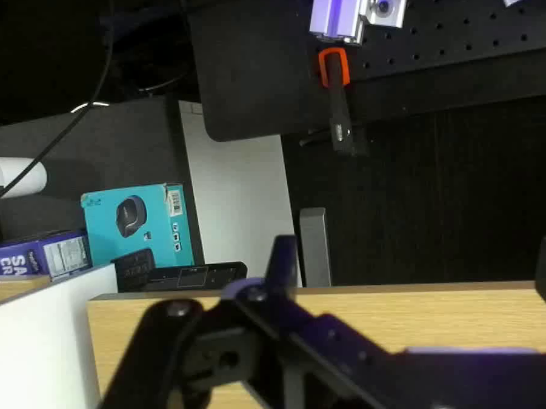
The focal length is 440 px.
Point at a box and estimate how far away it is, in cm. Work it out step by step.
Location: (136, 220)
Opposite edges: (88, 234), (188, 222)
Apparent span = √((188 − 88)² + (234 − 222)²) = 101 px
Physical span ≈ 17.0 cm
Depth = focal length × physical span / apparent span = 440 × 17.0 / 101 = 74.1 cm
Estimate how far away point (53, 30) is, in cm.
136.0
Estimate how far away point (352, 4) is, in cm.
43.7
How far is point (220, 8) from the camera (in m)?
0.52
